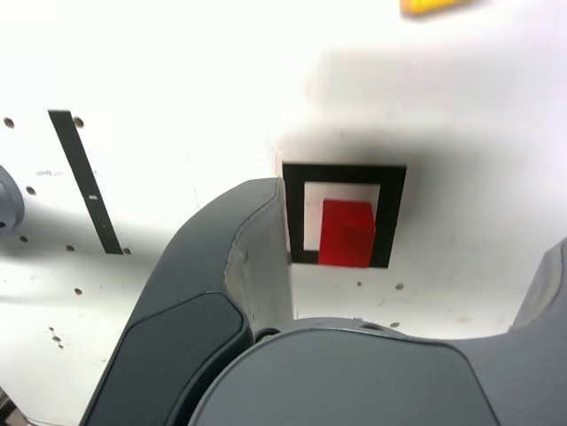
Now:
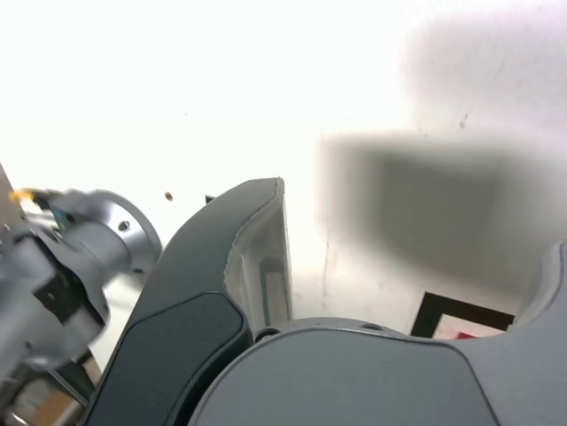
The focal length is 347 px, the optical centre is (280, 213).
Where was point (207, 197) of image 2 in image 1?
[51, 114]
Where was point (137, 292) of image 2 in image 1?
[11, 260]
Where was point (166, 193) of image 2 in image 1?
[6, 120]
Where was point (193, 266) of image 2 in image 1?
on the gripper
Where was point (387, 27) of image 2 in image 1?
out of view
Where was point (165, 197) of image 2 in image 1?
[6, 125]
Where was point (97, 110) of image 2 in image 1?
out of view
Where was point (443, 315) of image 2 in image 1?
[305, 184]
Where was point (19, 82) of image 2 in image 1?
out of view
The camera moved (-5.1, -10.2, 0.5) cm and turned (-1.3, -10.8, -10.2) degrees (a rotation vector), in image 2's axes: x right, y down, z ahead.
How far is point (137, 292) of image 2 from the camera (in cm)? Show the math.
Match in image 1: (11, 260)
Lens distortion: small
Corrected for the turn = (11, 260) rotated by (1.3, 10.8, 10.2) degrees = (101, 210)
Parallax in y = 210 - 292 = -82 px
Pixels from centre = 210 - 213 = -3 px
Depth = (focal length * move down - pixels from centre * move ahead) / parallax = (347 * (-10.2) - (-3) * 0.5) / (-82) = (-3539.4 - (-1.5)) / (-82) = -3537.9 / (-82) = 43.1 cm
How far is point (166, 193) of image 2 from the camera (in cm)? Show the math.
Match in image 1: (6, 120)
Lens distortion: small
Corrected for the turn = (6, 120) rotated by (1.3, 10.8, 10.2) degrees = (116, 86)
Parallax in y = 86 - 193 = -107 px
Pixels from centre = 86 - 213 = -127 px
Depth = (focal length * move down - pixels from centre * move ahead) / parallax = (347 * (-10.2) - (-127) * 0.5) / (-107) = (-3539.4 - (-63.5)) / (-107) = -3475.9 / (-107) = 32.5 cm
